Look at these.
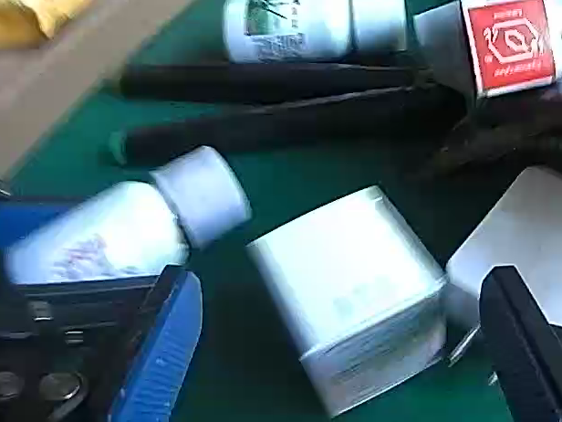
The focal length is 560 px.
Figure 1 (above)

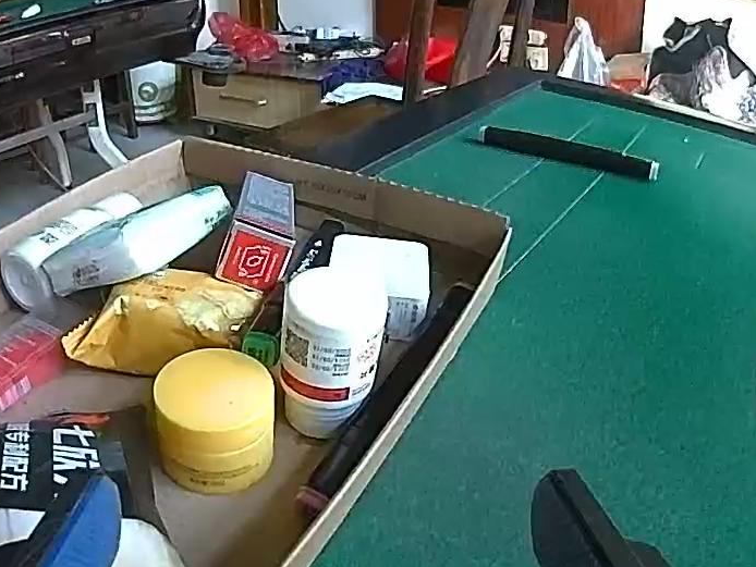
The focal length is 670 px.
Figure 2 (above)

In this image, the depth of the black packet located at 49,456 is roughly 17.1 cm.
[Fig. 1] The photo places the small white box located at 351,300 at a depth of 11.6 cm.
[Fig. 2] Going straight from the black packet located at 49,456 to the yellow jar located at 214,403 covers 5.6 cm.
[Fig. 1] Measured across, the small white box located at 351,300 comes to 3.6 cm.
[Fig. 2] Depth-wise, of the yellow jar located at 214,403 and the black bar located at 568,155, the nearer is the yellow jar.
